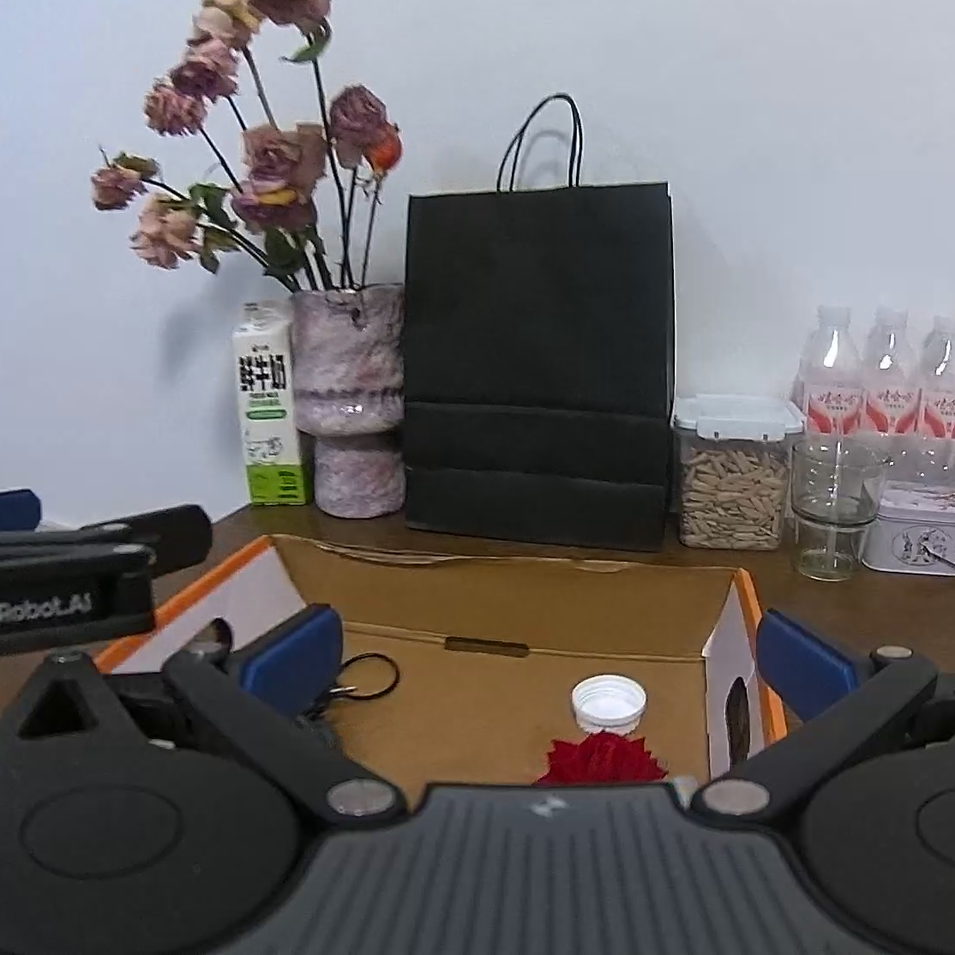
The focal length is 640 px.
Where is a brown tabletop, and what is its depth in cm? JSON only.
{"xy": [937, 630], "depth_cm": 41.3}
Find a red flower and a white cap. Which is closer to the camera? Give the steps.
Red flower: at (603, 759), depth ≈ 26.9 cm
White cap: at (609, 703), depth ≈ 34.0 cm
Depths: 26.9 < 34.0
Closer to the camera: red flower
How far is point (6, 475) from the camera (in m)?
1.024
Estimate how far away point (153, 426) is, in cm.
85.2
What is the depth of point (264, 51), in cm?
65.0
